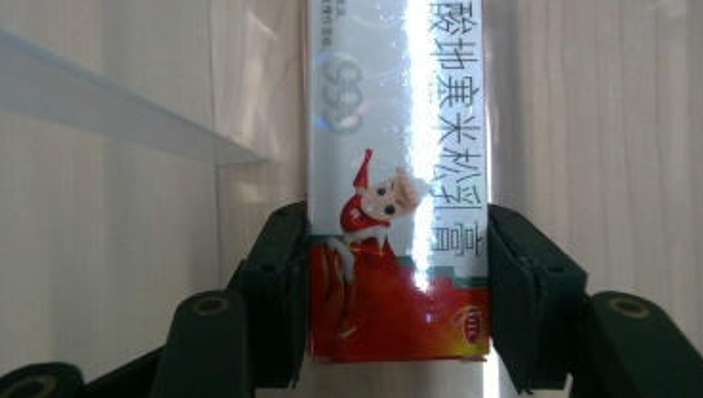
Operator: How far is the spot at column 142, row 224 from me, looking through this camera? Give it in metres. Answer in JSON.
Robot: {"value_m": 0.125}
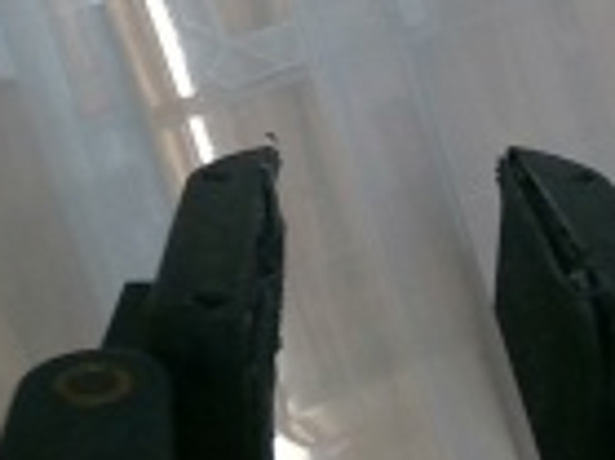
Operator: How far is the spot at column 108, row 90 from me, looking through this camera? Give it in metres. Answer in JSON.
Robot: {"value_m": 0.240}
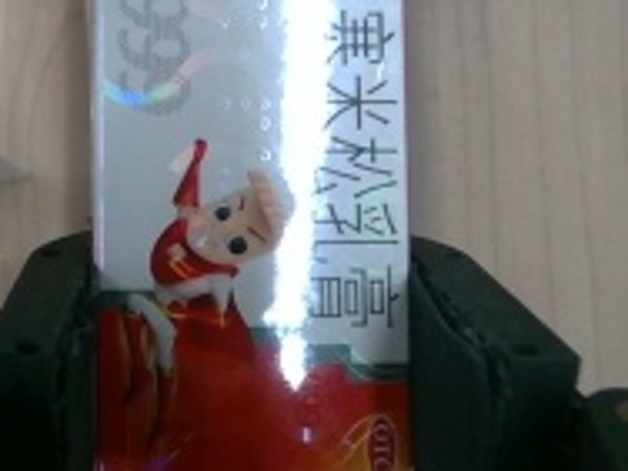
Operator: How far is the spot at column 315, row 435 from me, looking through this camera? Give it in metres. Answer in JSON.
Robot: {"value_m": 0.093}
